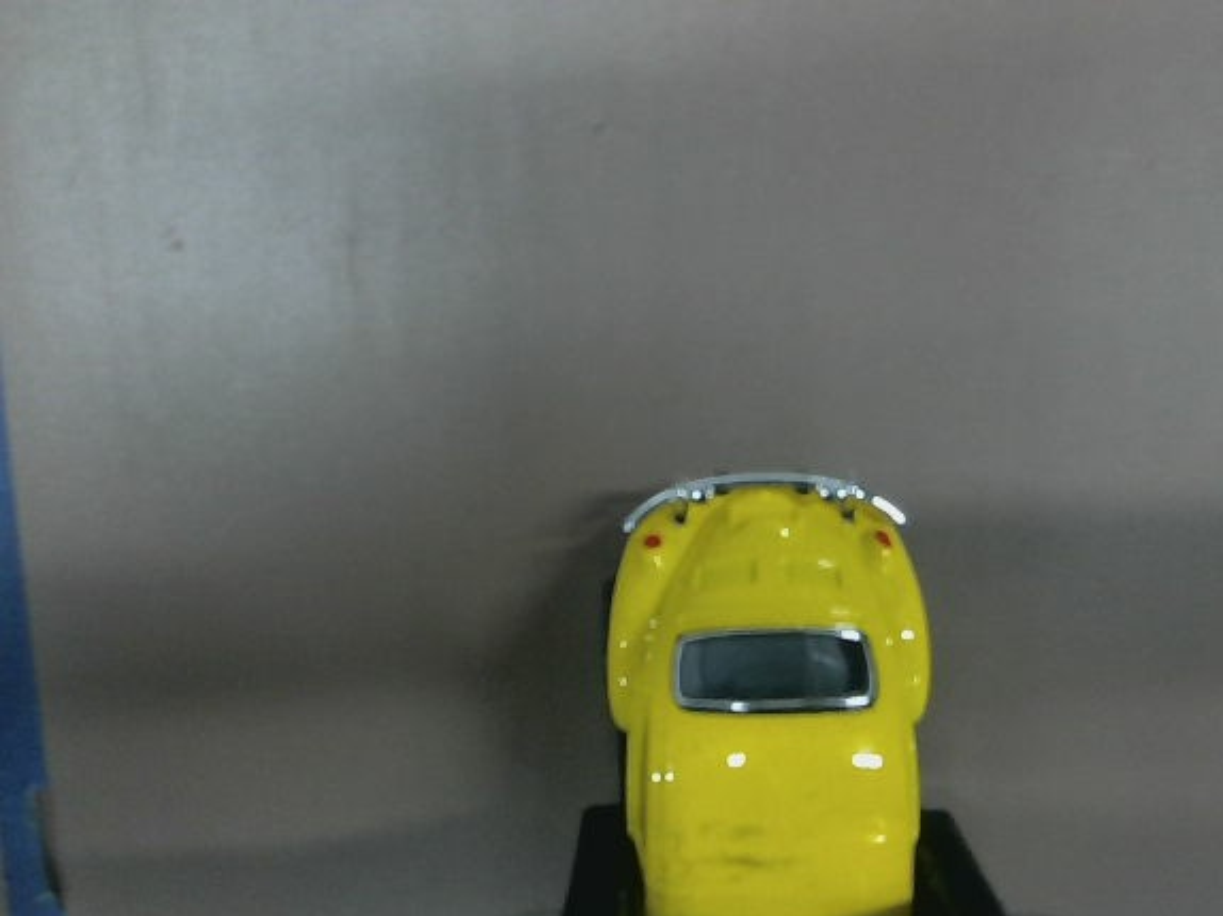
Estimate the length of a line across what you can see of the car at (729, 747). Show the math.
Physical size: about 4.2 cm
Edges: (625, 747), (915, 747)
Apparent size = 915 - 625 = 290 px
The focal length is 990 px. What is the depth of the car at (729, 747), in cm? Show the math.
Depth = focal length * physical size / apparent size = 990 * 4.2 / 290 = 14.3 cm
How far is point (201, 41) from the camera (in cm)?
15.8
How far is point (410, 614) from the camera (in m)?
0.176
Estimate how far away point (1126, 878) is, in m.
0.187
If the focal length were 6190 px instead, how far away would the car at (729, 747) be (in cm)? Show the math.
Depth = focal length * physical size / apparent size = 6190 * 4.2 / 290 = 89.6 cm
